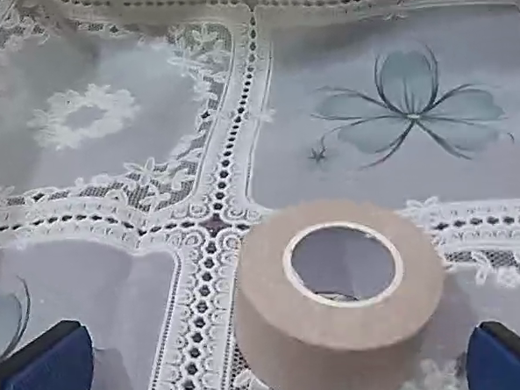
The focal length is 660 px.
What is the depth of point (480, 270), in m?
0.175
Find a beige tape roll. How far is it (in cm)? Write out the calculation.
Pixel: (338, 289)
Edges: (236, 284), (428, 322)
Span in pixels = sqrt((428 - 236)^2 + (322 - 284)^2) = 196 px
Real span: about 4.3 cm
Distance from the camera = focal length * real span / span in pixels = 660 * 4.3 / 196 = 14.5 cm
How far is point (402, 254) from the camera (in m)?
0.150
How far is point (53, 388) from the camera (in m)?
0.117
